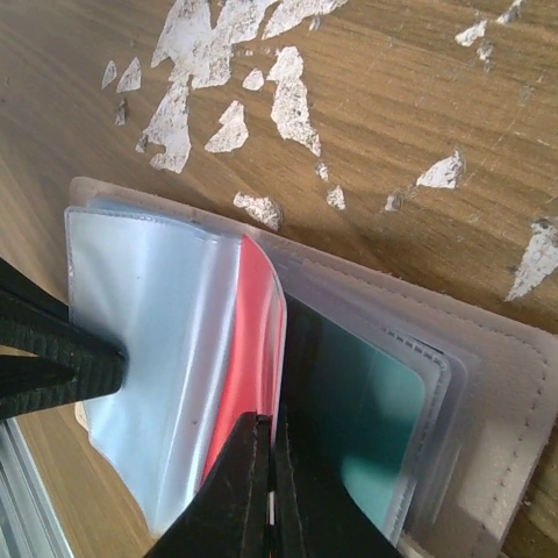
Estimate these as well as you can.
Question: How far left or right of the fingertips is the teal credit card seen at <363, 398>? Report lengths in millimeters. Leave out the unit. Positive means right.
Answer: 20

